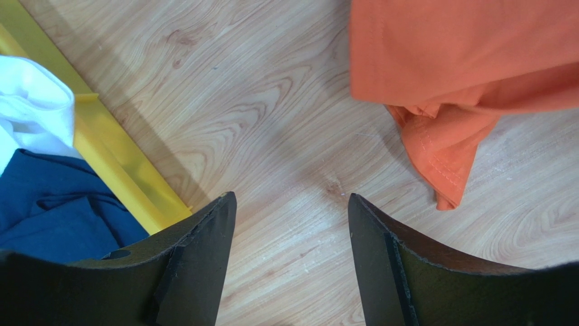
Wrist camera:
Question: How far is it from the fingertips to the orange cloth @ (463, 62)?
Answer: 15.5cm.

